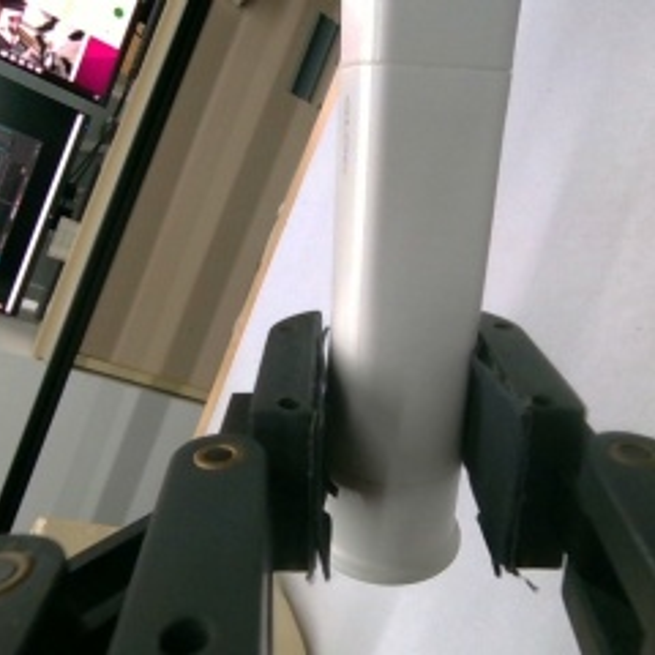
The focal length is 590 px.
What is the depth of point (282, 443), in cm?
7.6
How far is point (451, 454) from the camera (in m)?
0.095
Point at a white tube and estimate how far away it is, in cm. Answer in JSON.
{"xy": [427, 58], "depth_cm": 7.6}
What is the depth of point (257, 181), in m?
1.476
